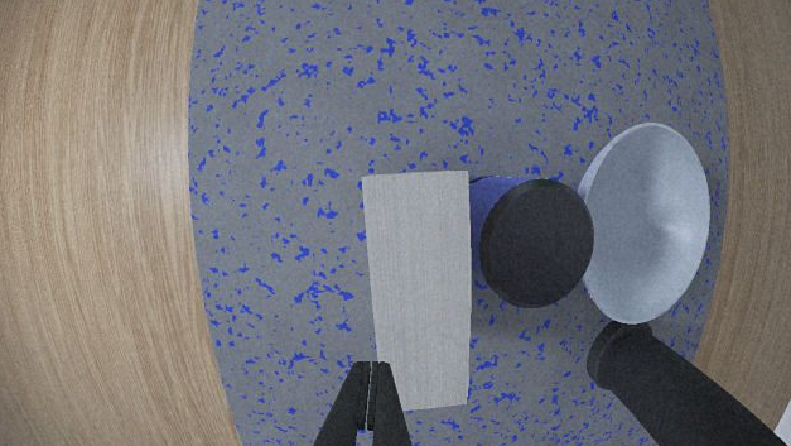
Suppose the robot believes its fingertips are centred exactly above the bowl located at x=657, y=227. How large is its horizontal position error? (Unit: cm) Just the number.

22.9

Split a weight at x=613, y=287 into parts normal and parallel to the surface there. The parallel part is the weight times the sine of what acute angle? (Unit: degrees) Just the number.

59

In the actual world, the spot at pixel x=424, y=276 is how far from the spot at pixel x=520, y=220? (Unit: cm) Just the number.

5.9

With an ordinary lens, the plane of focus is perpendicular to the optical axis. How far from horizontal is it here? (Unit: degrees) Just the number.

9

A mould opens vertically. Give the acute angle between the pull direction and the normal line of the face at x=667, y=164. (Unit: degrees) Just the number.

61

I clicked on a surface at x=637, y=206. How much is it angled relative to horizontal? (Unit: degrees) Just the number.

0

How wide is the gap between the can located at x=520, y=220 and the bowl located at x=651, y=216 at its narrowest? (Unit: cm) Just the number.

1.3

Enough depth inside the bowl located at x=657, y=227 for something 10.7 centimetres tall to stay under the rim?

no

